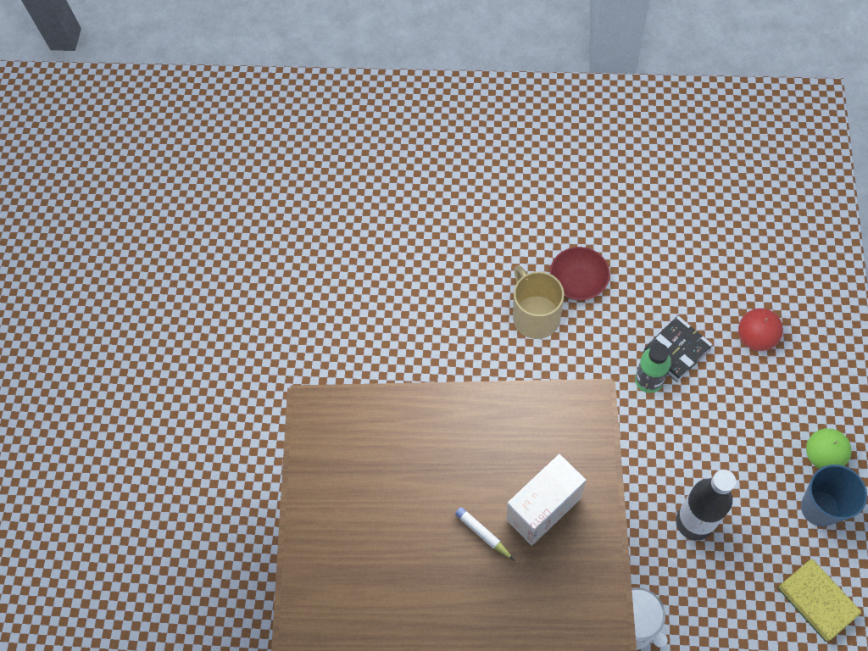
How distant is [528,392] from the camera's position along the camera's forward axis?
1.261 metres

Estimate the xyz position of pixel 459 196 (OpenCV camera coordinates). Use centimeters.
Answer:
(4.6, -23.7, 190.8)

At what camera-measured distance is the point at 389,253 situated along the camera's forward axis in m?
1.867

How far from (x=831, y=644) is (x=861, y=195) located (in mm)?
1374

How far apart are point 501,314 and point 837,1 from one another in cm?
165.3

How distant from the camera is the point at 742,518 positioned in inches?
64.41

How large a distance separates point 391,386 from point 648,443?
593mm

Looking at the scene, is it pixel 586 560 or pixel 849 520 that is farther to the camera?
pixel 849 520

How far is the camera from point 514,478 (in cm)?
121.8

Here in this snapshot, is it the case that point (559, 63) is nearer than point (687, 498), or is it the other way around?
point (687, 498)

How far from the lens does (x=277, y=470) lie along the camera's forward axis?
5.603 ft

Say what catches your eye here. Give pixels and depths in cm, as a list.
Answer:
- sponge (819, 600): 155.3 cm
- cup (833, 496): 163.4 cm

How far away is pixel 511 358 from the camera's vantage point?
1.770 meters

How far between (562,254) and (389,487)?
28.60 inches

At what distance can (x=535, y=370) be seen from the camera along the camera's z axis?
175.8cm

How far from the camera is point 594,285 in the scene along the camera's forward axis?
1.813 m

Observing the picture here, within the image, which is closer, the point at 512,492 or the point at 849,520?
the point at 512,492

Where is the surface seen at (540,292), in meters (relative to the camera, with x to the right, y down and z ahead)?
(0.183, -0.056, 1.797)
